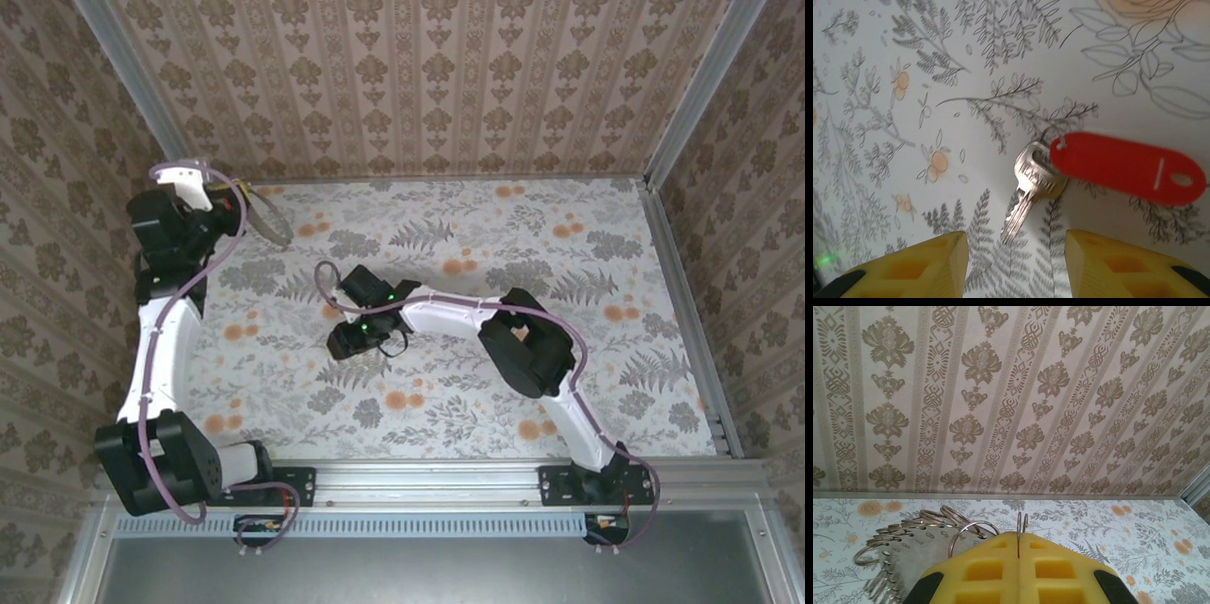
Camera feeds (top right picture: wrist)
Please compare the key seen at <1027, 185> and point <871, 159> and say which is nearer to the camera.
The key seen at <1027, 185>

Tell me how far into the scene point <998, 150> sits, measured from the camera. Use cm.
11.8 centimeters

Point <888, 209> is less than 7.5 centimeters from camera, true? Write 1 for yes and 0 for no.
0

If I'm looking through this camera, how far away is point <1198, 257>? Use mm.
80 millimeters

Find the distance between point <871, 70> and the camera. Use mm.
167 millimeters

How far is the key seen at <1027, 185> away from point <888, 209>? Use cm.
11.2 centimeters

